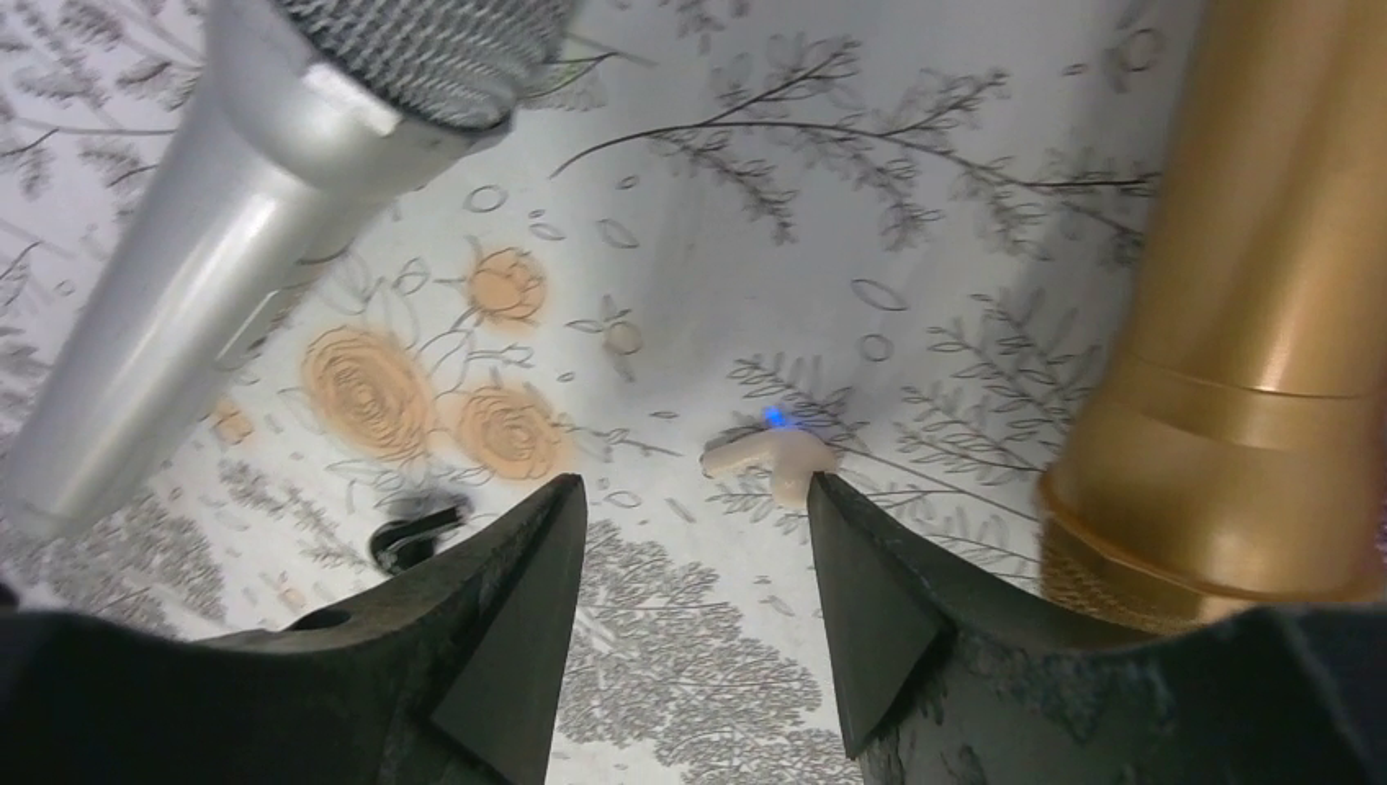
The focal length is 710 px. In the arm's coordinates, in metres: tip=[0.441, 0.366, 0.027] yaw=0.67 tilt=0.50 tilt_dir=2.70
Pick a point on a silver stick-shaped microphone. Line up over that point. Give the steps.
Silver stick-shaped microphone: pixel (354, 89)
Spot straight below the gripper: (717, 444)
Offset right in the picture ≈ -0.044 m
Offset up in the picture ≈ 0.078 m
Picture right, in the arm's axes = (cos(yaw), sin(yaw)) = (cos(0.67), sin(0.67)) = (0.784, 0.621)
Picture up, in the arm's axes = (-sin(yaw), cos(yaw)) = (-0.621, 0.784)
Move = offset right × picture right + offset up × picture up = -0.044 × (0.784, 0.621) + 0.078 × (-0.621, 0.784) = (-0.083, 0.034) m
Goal = tip + move = (0.441, 0.366) + (-0.083, 0.034) = (0.358, 0.400) m
Length of the move = √((-0.083)² + 0.034²) = 0.090 m
Lined up to begin with (within 0.02 m)? 0.090 ≥ 0.02, so no
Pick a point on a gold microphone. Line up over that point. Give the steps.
Gold microphone: pixel (1211, 489)
Spot straight below the gripper: (717, 444)
Offset right in the picture ≈ 0.083 m
Offset up in the picture ≈ 0.023 m (measured in the arm's xy plane; from this camera angle, the point appears below the landing spot)
Picture right, in the arm's axes = (cos(yaw), sin(yaw)) = (cos(0.67), sin(0.67)) = (0.784, 0.621)
Picture up, in the arm's axes = (-sin(yaw), cos(yaw)) = (-0.621, 0.784)
Move = offset right × picture right + offset up × picture up = 0.083 × (0.784, 0.621) + 0.023 × (-0.621, 0.784) = (0.051, 0.070) m
Goal = tip + move = (0.441, 0.366) + (0.051, 0.070) = (0.492, 0.436) m
Length of the move = √(0.051² + 0.070²) = 0.087 m
Lined up to begin with (within 0.02 m)? 0.087 ≥ 0.02, so no
